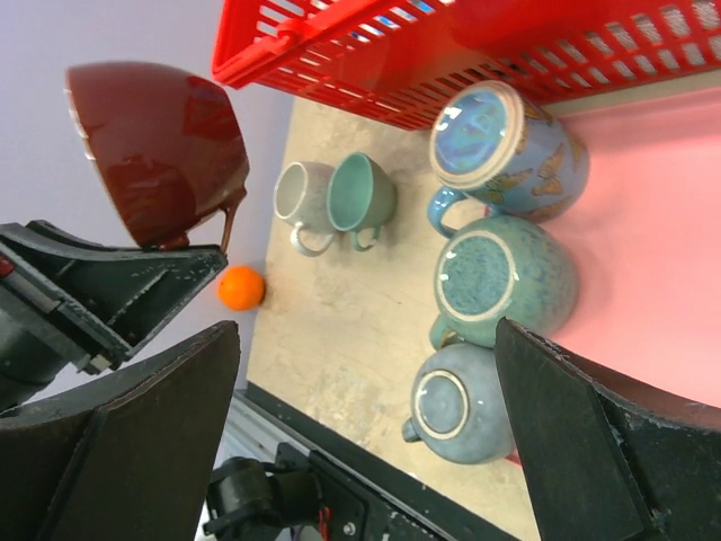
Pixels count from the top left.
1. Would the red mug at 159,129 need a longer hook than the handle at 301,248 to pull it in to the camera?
no
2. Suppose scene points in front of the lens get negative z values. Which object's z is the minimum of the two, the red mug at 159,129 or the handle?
the handle
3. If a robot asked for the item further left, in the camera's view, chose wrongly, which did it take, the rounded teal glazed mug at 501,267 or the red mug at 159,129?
the rounded teal glazed mug
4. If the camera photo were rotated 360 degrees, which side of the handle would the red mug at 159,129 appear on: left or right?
left
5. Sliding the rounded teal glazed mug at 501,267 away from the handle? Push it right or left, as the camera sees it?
right
